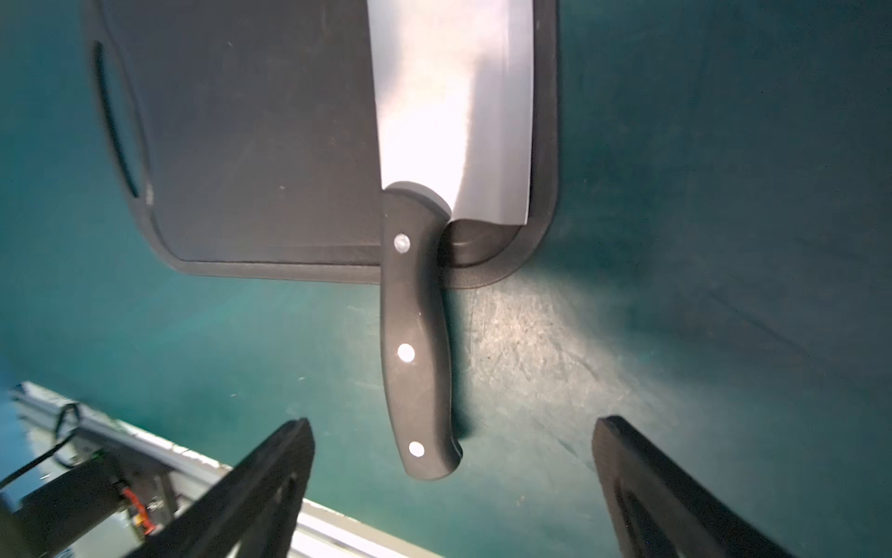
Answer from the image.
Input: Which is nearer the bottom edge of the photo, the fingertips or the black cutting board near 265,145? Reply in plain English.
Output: The fingertips are nearer the bottom of the photo than the black cutting board near 265,145.
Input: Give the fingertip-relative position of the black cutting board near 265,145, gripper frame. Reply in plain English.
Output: Looks like 10.3cm left, 6.9cm up and 12.5cm forward.
